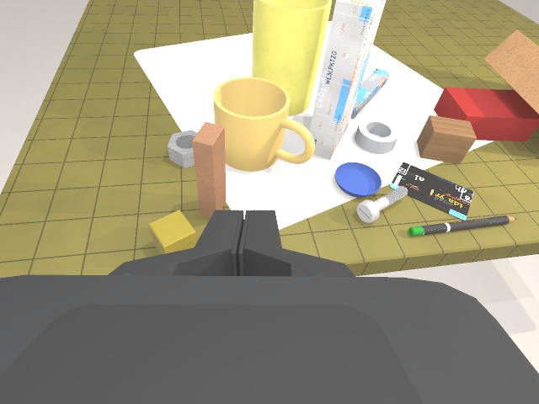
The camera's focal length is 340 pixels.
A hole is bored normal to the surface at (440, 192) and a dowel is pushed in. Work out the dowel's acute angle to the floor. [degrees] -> 90
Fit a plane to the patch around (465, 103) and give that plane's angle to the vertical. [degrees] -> 90
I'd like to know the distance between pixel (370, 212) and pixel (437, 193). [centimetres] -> 10.8
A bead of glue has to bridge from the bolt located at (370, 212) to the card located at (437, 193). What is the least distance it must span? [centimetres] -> 1.0
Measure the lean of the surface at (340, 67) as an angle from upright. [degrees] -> 0
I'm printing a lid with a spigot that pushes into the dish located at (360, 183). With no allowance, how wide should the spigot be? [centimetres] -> 5.1
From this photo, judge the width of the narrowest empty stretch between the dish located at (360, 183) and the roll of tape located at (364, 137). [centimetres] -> 3.9
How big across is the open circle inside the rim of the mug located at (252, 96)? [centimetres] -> 7.3
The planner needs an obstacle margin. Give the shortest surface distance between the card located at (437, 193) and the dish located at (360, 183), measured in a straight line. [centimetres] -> 1.5
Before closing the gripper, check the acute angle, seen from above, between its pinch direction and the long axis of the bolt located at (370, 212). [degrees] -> 36
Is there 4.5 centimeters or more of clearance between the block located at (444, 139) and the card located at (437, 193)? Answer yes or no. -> no
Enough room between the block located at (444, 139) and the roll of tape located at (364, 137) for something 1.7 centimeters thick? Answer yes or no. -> yes
